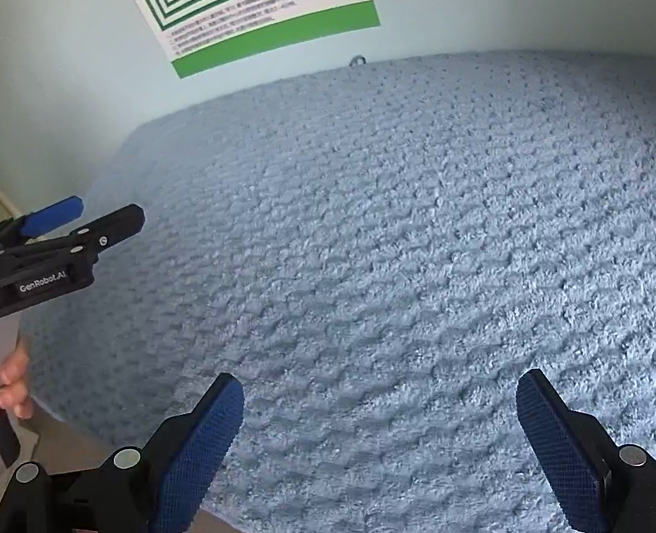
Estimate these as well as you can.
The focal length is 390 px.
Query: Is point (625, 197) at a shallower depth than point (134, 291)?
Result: yes
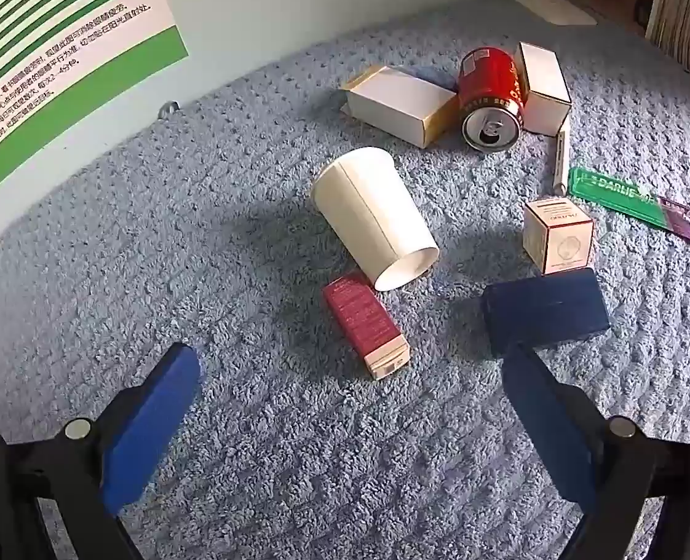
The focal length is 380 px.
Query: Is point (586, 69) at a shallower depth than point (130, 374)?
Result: no
